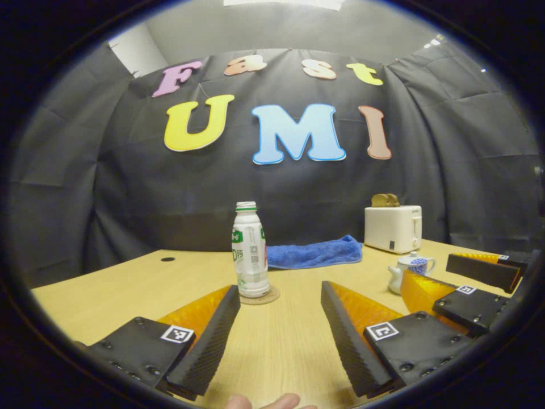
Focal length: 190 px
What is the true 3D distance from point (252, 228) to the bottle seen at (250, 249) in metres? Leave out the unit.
0.046
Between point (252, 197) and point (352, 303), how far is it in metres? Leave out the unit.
0.644
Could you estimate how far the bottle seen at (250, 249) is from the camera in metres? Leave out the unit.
0.324
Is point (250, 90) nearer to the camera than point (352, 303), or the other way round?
point (352, 303)
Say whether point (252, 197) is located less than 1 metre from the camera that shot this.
Yes.
